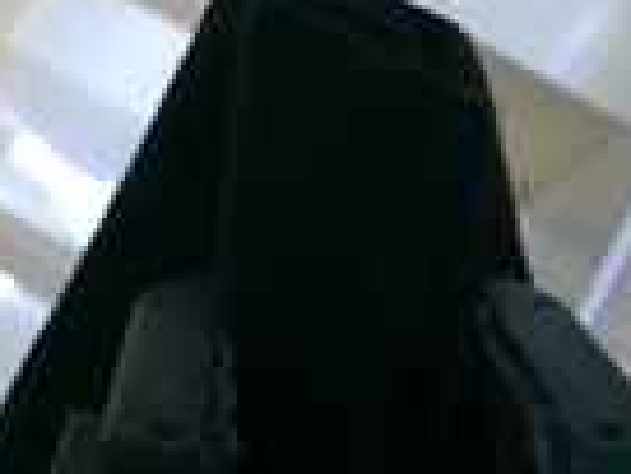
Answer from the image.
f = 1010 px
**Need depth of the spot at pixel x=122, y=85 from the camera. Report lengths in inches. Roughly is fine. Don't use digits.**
Eight inches

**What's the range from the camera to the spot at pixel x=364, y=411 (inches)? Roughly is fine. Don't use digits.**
Four inches

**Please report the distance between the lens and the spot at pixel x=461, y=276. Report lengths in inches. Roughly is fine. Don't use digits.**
Four inches

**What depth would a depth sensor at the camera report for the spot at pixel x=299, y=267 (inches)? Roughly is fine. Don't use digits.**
Four inches

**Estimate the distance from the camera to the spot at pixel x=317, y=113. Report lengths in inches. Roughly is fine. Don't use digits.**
Four inches

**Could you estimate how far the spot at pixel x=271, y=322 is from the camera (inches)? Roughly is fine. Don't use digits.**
Four inches

